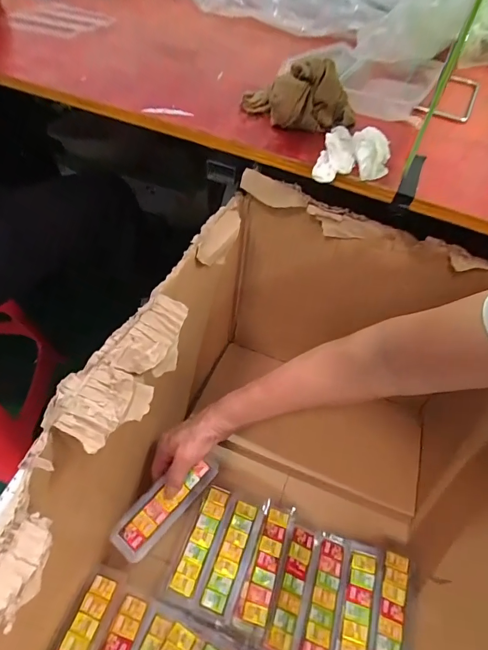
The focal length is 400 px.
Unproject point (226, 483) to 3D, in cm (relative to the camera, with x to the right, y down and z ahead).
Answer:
(-2.5, 22.5, 56.5)

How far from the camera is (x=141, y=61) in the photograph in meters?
0.585

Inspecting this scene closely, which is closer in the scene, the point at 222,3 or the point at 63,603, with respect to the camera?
the point at 63,603

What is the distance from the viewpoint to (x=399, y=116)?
1.625 ft

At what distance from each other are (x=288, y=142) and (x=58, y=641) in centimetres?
58.7

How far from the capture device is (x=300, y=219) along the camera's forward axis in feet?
1.499

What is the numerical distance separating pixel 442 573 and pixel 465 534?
0.172ft

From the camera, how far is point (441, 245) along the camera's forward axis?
437mm

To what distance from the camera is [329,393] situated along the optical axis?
0.405m

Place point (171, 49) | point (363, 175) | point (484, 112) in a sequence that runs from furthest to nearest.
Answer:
1. point (171, 49)
2. point (484, 112)
3. point (363, 175)

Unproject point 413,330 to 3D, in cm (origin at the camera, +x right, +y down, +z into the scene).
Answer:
(15.4, 0.5, 36.0)

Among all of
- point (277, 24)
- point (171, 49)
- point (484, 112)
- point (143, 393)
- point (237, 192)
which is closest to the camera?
point (143, 393)

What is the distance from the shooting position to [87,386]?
0.298 meters

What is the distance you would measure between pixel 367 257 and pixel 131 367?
1.019 feet

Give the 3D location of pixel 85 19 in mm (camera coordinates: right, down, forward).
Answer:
(-255, -490, 636)

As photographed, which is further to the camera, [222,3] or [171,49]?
[222,3]

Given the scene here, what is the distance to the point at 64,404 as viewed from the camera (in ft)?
0.960

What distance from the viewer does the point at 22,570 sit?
0.782ft

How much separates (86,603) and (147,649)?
0.080m

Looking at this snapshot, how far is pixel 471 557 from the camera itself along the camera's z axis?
0.383 m

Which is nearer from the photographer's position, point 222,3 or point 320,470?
point 320,470

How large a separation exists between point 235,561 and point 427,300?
1.284 feet

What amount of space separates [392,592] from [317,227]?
17.03 inches
